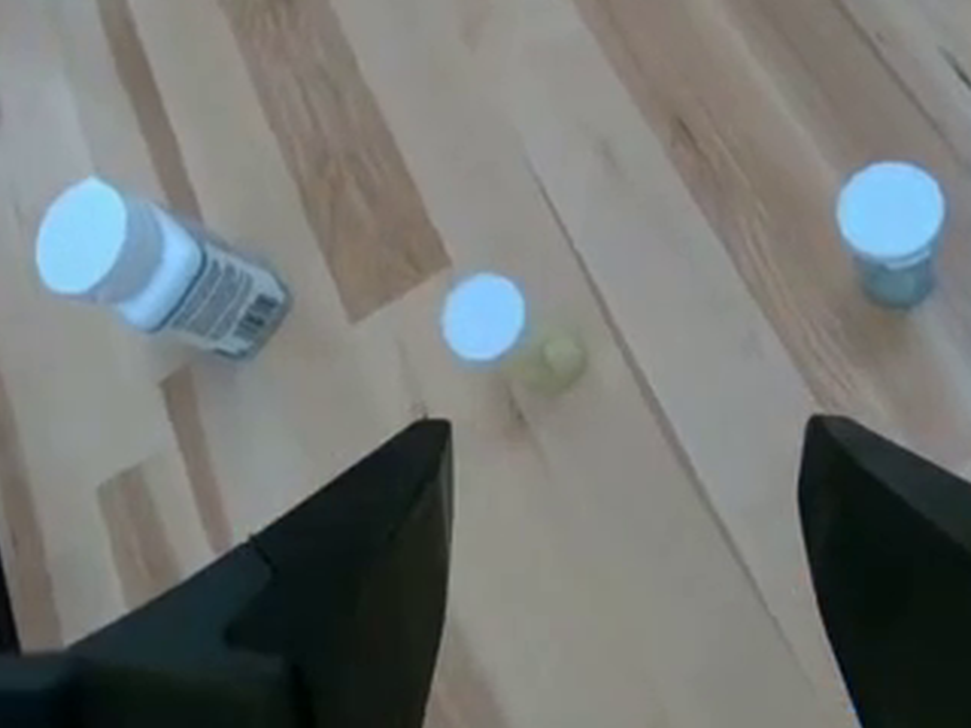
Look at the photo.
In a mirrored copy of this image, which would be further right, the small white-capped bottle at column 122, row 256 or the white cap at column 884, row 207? the small white-capped bottle
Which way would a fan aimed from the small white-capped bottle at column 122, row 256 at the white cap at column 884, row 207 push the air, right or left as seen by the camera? right
